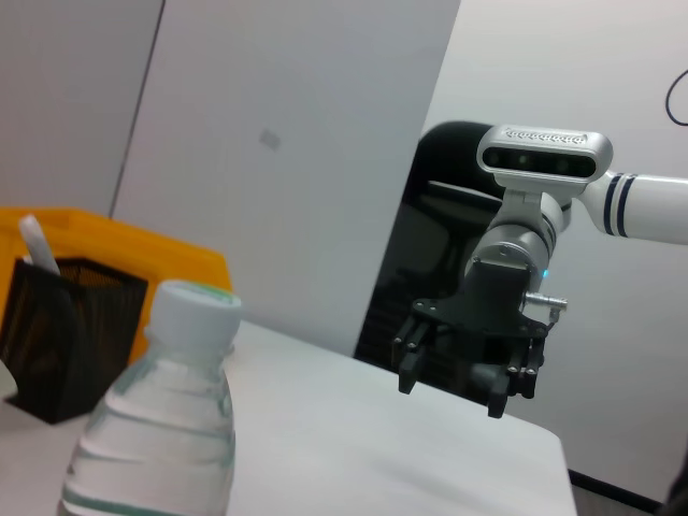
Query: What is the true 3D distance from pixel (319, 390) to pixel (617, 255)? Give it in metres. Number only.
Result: 1.908
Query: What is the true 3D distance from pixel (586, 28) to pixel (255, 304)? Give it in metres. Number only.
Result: 1.777
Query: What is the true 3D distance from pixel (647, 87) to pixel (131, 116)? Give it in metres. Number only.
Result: 1.885
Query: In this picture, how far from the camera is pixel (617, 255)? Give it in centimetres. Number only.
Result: 233.7
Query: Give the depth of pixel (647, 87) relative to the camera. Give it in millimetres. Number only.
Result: 2202
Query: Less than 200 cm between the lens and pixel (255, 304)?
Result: yes
